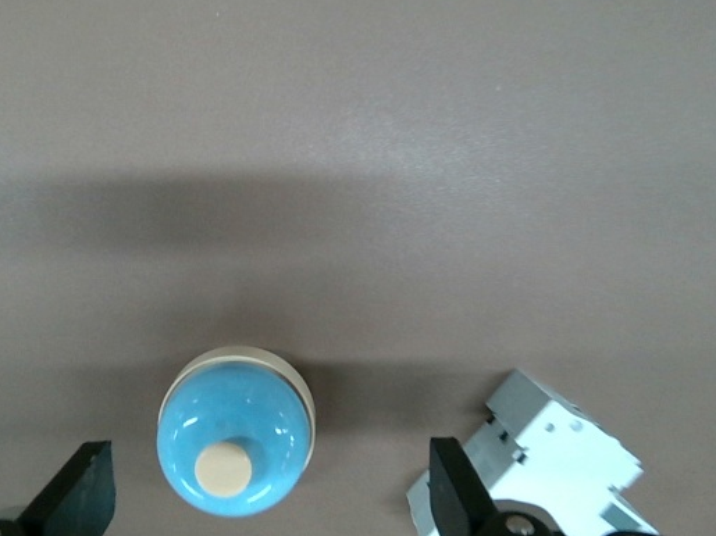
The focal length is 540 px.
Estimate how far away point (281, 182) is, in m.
0.214
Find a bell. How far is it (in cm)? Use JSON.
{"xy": [237, 429], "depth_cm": 19.1}
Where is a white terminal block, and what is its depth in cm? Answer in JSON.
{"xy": [540, 467], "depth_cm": 19.0}
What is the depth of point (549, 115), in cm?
20.9
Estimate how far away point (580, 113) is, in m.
0.209
